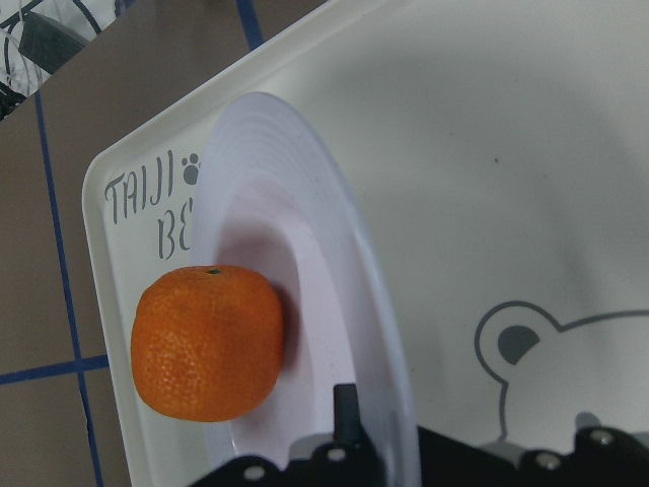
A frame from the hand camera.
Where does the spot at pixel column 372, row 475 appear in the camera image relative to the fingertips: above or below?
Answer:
Below
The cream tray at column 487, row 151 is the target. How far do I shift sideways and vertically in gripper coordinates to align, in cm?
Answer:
Right 5.5 centimetres, up 9.3 centimetres
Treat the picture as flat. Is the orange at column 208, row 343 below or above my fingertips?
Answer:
Above
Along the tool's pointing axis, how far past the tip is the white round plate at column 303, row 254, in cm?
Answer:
Approximately 4.5 centimetres
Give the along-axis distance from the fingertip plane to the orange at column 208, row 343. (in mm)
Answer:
Approximately 29 millimetres
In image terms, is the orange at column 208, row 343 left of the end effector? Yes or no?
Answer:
Yes
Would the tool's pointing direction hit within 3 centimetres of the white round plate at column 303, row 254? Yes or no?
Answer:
No
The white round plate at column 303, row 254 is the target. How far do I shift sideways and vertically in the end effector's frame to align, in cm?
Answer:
Left 2.2 centimetres, up 5.0 centimetres
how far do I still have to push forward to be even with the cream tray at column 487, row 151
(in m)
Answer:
Approximately 0.044 metres
